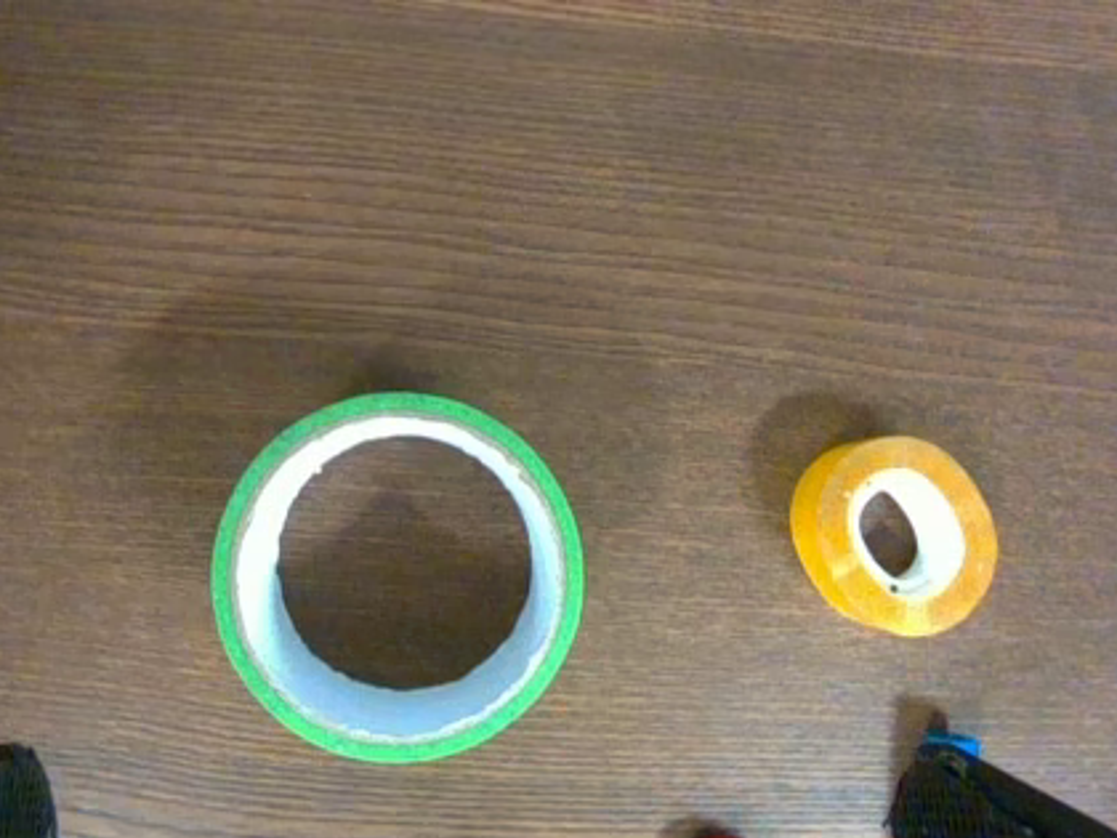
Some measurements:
Q1. To shift the view from the green tape roll at 371,722 toward the yellow tape roll at 916,602, should the camera pan right or left?
A: left B: right
A1. B

Q2. Imagine arms parked at each side of the frame. Which arm, right or left, would need to stretch more to reach the yellow tape roll at 916,602?
A: left B: right
A2. A

